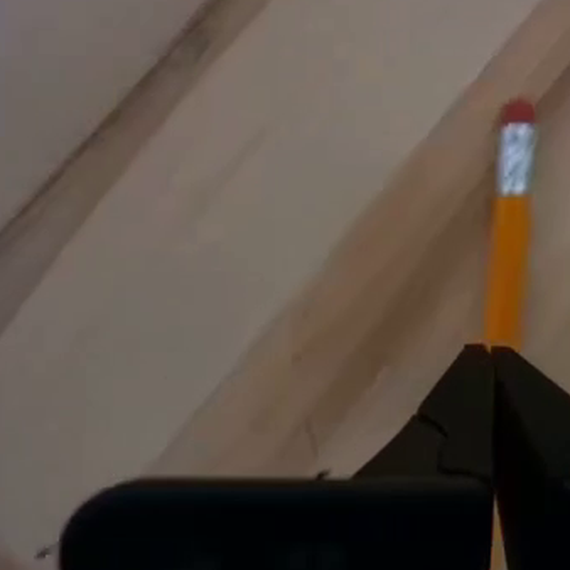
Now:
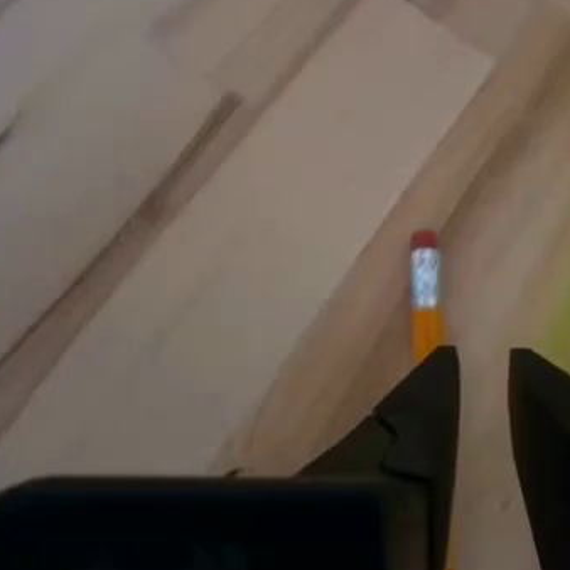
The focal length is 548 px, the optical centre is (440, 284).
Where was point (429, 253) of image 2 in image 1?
[523, 129]
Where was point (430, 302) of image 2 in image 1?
[519, 187]
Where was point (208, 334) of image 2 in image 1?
[261, 199]
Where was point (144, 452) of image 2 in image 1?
[190, 321]
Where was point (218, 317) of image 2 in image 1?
[272, 180]
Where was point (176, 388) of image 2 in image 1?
[224, 256]
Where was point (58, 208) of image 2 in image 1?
[81, 24]
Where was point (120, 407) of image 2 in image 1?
[164, 270]
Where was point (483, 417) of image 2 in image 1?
[558, 322]
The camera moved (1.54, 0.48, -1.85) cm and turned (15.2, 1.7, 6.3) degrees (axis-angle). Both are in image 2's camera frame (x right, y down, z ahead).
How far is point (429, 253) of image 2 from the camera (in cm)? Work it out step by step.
Same point in image 1: (523, 129)
Lens distortion: small
Corrected for the turn = (523, 129) rotated by (-15.2, -1.7, -6.3) degrees = (495, 271)
Parallax in x = 495 − 429 = 66 px
Pixels from centre = 495 − 440 = 55 px
Depth = (focal length × move right − pixels from centre × move ahead) ÷ parallax = (548 × 1.54 − 55 × (-1.85)) ÷ 66 = (843.92 − (-101.75)) ÷ 66 = 945.67 ÷ 66 = 14.3 cm
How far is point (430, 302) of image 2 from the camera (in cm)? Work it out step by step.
Same point in image 1: (519, 187)
Lens distortion: small
Corrected for the turn = (519, 187) rotated by (-15.2, -1.7, -6.3) degrees = (499, 326)
Parallax in x = 499 − 430 = 69 px
Pixels from centre = 499 − 440 = 59 px
Depth = (focal length × move right − pixels from centre × move ahead) ÷ parallax = (548 × 1.54 − 59 × (-1.85)) ÷ 69 = (843.92 − (-109.15)) ÷ 69 = 953.07 ÷ 69 = 13.8 cm
